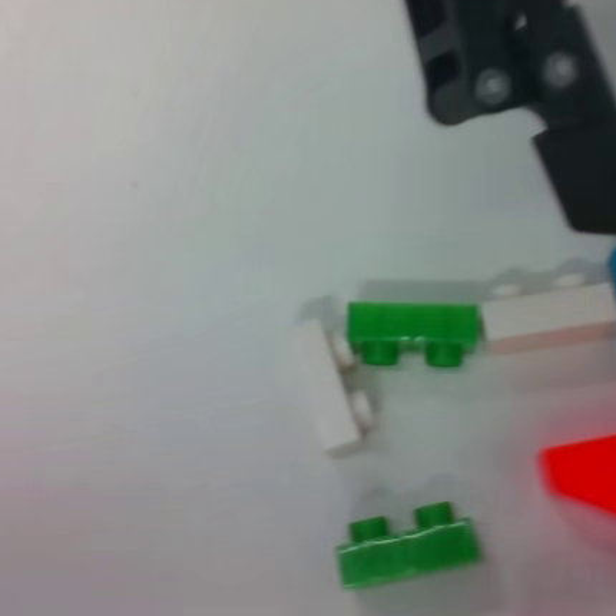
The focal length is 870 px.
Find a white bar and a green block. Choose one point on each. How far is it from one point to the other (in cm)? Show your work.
White bar: at (565, 315), depth ≈ 20.7 cm
Green block: at (384, 330), depth ≈ 20.9 cm
Offset in the image plane ≈ 4.3 cm
Depth offset = 20.9 − 20.7 = 0.2 cm
Straight-line distance = √(offset in the image plane² + depth offset²) = √(4.3² + 0.2²) = 4.3 cm
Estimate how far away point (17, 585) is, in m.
0.210
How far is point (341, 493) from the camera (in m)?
0.212
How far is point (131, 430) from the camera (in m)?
0.219
